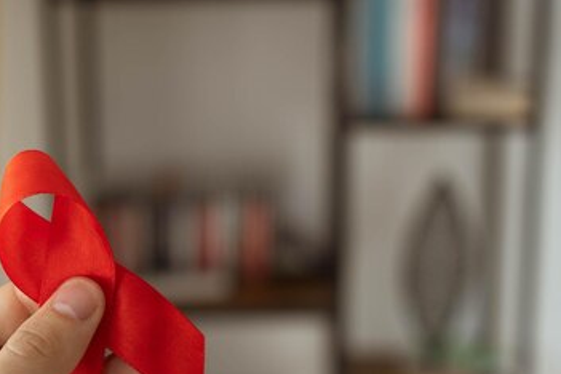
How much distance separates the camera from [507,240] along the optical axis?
77.2 inches

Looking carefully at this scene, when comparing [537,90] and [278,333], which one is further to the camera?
[278,333]

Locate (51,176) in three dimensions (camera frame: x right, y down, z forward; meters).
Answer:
(-0.17, -0.01, 0.63)

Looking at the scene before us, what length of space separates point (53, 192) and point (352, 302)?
1.43 m

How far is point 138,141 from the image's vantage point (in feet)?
6.25

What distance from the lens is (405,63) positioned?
170 centimetres

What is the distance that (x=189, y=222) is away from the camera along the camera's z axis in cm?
178

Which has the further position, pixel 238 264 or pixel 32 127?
pixel 238 264

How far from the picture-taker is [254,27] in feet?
6.19

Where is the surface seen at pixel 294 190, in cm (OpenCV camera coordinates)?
(3, 1, 193)

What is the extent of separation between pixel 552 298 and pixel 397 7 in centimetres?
76

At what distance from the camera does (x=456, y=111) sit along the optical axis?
1691mm

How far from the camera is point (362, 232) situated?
1.96 m

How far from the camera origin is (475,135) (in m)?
1.94

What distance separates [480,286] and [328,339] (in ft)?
1.17

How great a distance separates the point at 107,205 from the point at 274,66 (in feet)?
1.52

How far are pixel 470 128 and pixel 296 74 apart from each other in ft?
1.36

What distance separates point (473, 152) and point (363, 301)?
16.1 inches

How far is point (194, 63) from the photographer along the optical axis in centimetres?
189

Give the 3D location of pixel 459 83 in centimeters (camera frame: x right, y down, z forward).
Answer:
(34, -20, 170)
